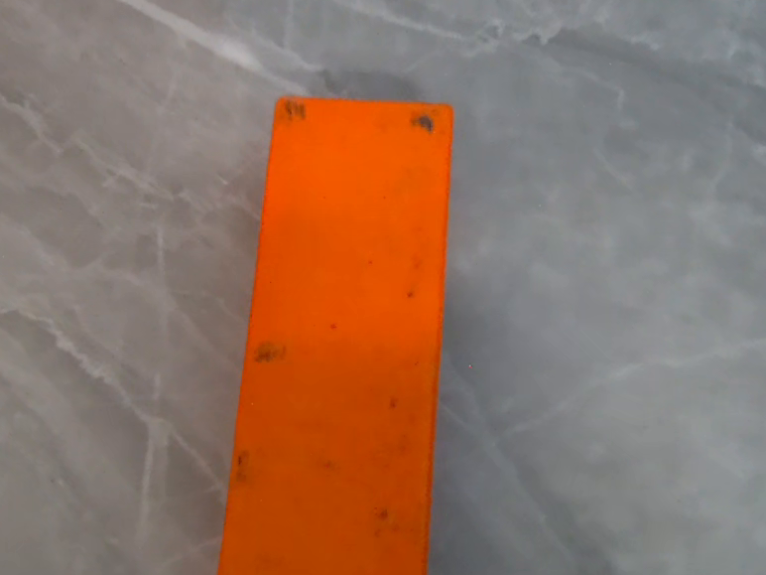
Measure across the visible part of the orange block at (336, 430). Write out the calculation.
Actual size ≈ 2.8 cm
Edge pixels: (236, 423), (433, 437)
Apparent size = sqrt((433 - 236)^2 + (437 - 423)^2) = 197 px
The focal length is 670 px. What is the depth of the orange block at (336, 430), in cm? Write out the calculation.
Depth = focal length * actual size / apparent size = 670 * 2.8 / 197 = 9.5 cm
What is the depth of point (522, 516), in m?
0.109
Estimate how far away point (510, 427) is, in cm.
11.2
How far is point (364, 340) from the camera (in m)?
0.098
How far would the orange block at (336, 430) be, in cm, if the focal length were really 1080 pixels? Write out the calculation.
Depth = focal length * actual size / apparent size = 1080 * 2.8 / 197 = 15.4 cm
